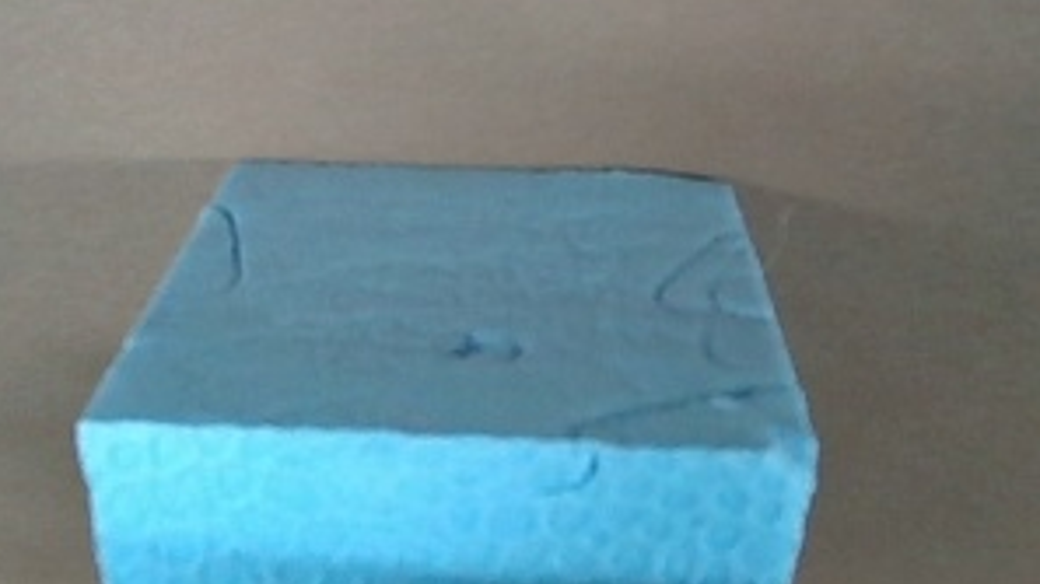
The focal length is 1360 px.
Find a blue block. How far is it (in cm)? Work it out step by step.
Position in the image: (449, 452)
Edge pixels: (99, 552), (796, 552)
Apparent size = 796 - 99 = 697 px
Real size ≈ 5.8 cm
Depth = focal length · real size / apparent size = 1360 · 5.8 / 697 = 11.3 cm
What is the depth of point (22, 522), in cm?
16.7
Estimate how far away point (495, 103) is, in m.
0.152
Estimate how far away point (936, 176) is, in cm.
15.6
